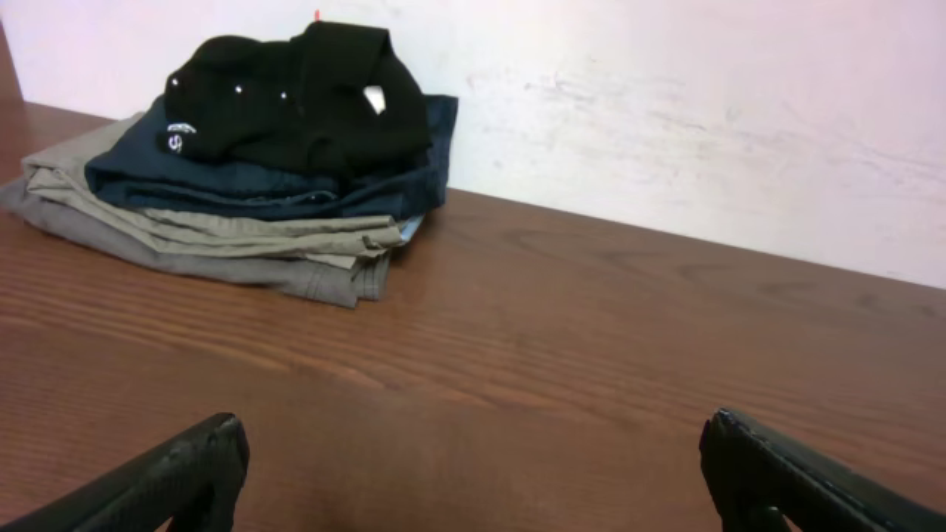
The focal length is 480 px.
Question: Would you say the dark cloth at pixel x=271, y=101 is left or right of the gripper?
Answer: Left.

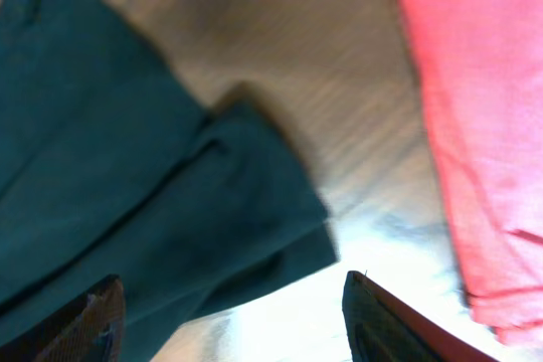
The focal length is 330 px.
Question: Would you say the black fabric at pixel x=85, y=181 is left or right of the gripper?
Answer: Left.

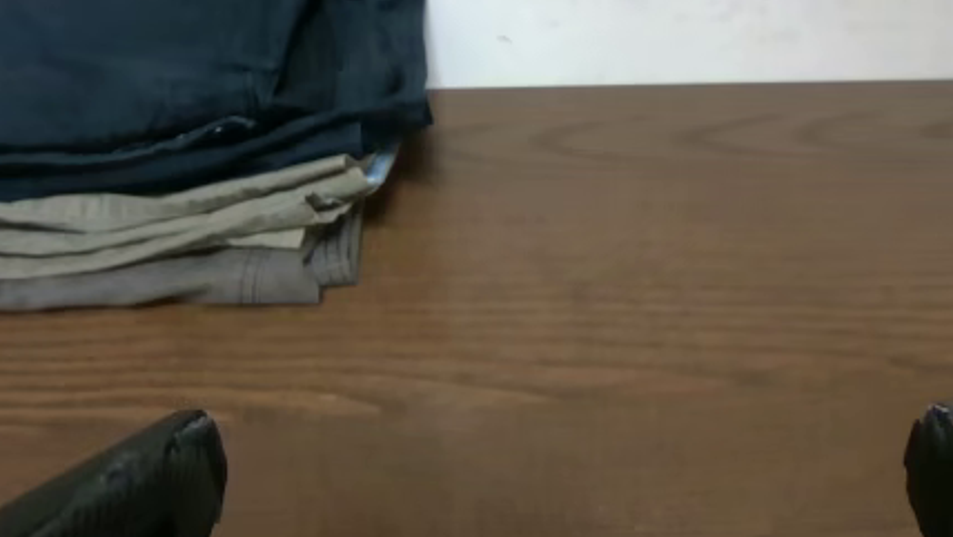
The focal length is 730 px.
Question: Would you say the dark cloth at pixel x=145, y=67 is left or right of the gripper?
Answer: Left.

